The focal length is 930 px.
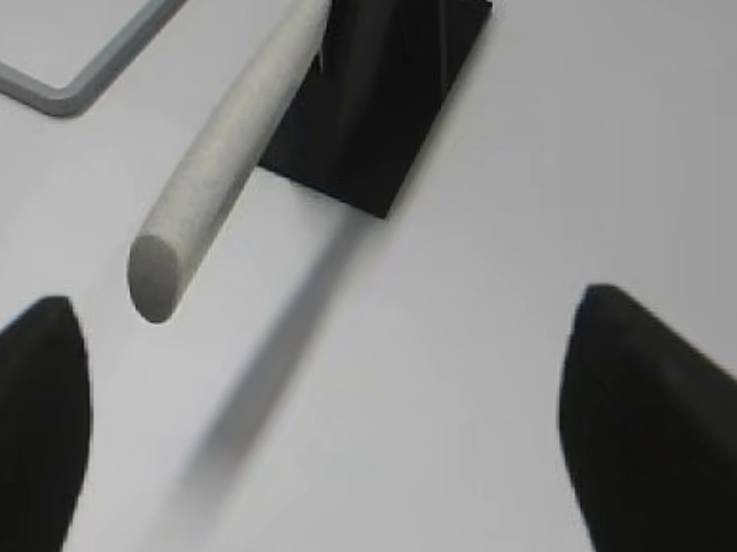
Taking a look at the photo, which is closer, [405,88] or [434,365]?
[434,365]

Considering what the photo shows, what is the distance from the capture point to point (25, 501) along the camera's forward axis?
0.097m

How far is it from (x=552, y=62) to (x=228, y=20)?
172 millimetres

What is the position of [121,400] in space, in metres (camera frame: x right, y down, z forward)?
(-0.095, 0.047, 0.365)

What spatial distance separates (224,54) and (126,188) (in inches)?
3.69

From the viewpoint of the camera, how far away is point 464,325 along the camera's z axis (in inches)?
15.85

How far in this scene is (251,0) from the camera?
18.96 inches

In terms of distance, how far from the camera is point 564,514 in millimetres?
369

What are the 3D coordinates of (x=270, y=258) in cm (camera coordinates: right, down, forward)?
(-4.3, -0.7, 40.5)

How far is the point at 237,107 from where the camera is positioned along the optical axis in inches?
11.40

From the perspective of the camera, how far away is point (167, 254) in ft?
0.899

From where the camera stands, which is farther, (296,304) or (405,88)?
(405,88)

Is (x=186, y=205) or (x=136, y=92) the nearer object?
(x=186, y=205)

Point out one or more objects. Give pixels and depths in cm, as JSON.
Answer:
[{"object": "knife", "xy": [230, 146], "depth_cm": 28.4}, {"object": "black holder", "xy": [396, 35], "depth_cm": 42.3}]

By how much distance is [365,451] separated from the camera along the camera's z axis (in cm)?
36.9

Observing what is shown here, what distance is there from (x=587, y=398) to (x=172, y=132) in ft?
1.143

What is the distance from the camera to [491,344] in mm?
400
